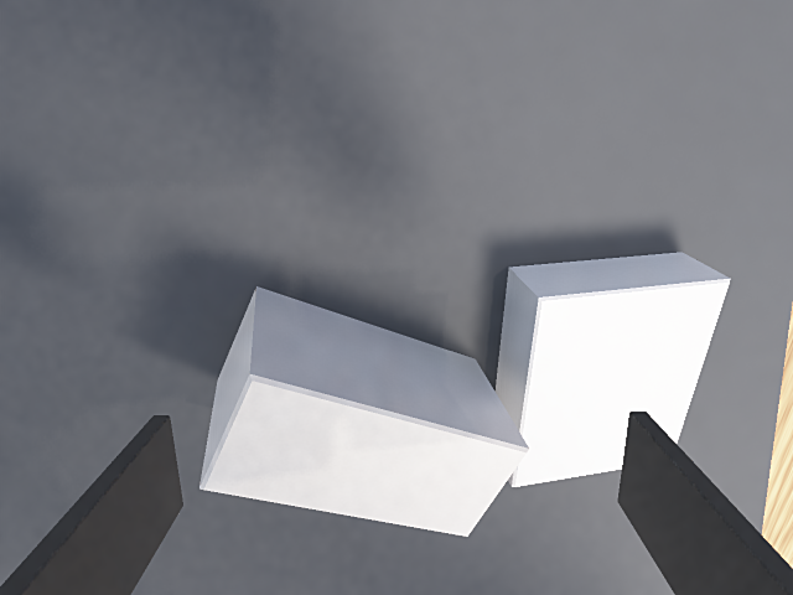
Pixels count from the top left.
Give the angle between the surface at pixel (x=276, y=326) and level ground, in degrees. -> 90
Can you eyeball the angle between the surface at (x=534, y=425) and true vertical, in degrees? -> 90
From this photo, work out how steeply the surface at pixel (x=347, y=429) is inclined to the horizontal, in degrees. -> 0
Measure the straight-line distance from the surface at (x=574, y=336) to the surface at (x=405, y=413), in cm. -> 5.8
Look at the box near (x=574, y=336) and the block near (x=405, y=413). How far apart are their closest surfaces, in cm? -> 0.8
